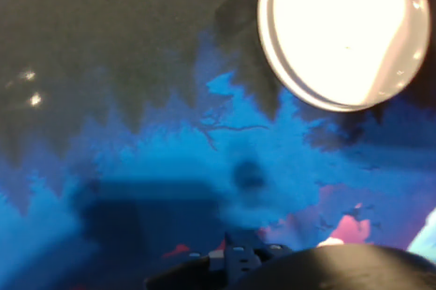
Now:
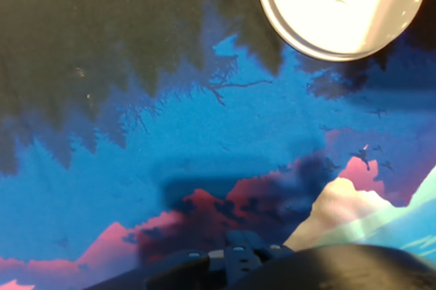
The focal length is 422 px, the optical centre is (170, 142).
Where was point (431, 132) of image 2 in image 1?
[422, 193]
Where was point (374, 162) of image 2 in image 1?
[367, 222]
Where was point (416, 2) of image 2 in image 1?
[416, 58]
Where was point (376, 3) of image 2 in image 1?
[382, 54]
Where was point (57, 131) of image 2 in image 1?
[15, 168]
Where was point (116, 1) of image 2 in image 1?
[101, 19]
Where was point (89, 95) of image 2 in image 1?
[58, 128]
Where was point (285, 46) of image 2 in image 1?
[283, 90]
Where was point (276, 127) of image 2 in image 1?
[268, 178]
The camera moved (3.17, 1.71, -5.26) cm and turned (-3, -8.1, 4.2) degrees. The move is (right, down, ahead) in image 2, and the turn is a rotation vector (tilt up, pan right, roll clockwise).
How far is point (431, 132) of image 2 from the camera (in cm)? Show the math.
Match in image 1: (422, 193)
Lens distortion: small
With the camera's turn undone = (422, 193) rotated by (3, 8.1, -4.2) degrees = (512, 152)
Parallax in x = 512 - 431 = 81 px
Pixels from centre = 512 - 170 = 342 px
Depth = (focal length * move right - pixels from centre * move ahead) / parallax = (422 * 3.17 - 342 * (-5.26)) / 81 = (1337.74 - (-1798.92)) / 81 = 3136.66 / 81 = 38.7 cm
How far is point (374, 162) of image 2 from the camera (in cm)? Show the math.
Match in image 1: (367, 222)
Lens distortion: small
With the camera's turn undone = (367, 222) rotated by (3, 8.1, -4.2) degrees = (448, 187)
Parallax in x = 448 - 374 = 74 px
Pixels from centre = 448 - 170 = 278 px
Depth = (focal length * move right - pixels from centre * move ahead) / parallax = (422 * 3.17 - 278 * (-5.26)) / 74 = (1337.74 - (-1462.28)) / 74 = 2800.02 / 74 = 37.8 cm
